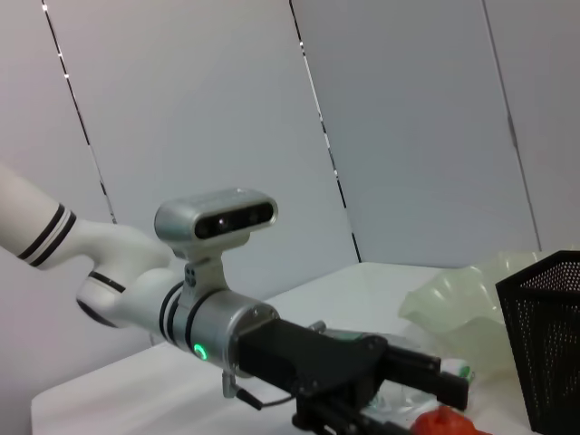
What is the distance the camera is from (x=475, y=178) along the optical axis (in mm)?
746

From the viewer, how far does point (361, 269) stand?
3.266 feet

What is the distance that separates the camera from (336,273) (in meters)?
1.019

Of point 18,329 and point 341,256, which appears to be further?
point 341,256

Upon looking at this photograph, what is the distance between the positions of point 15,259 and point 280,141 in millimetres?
467

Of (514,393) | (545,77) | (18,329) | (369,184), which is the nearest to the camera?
(514,393)

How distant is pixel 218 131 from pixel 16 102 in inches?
12.14

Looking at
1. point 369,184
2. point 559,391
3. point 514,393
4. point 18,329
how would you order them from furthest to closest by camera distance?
point 369,184 > point 18,329 > point 514,393 > point 559,391

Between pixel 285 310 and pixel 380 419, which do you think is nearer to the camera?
pixel 380 419

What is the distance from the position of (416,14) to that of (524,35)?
171 millimetres

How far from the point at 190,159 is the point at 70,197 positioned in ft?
0.648

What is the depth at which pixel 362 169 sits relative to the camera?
0.959 m

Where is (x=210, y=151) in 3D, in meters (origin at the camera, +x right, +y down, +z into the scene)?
(-0.146, -0.115, 0.941)

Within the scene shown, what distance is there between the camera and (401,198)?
89.2 centimetres

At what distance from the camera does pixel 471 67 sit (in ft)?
2.278

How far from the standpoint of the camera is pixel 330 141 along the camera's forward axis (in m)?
1.017

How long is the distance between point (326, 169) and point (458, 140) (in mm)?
320

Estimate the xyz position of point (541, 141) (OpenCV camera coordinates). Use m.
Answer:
(0.285, -0.089, 0.643)

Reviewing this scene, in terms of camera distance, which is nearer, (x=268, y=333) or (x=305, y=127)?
(x=268, y=333)

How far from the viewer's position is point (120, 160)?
0.886 m

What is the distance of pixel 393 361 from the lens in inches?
14.20

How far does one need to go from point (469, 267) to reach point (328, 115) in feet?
1.528

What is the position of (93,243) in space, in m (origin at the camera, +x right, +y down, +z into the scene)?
(-0.185, 0.023, 0.505)
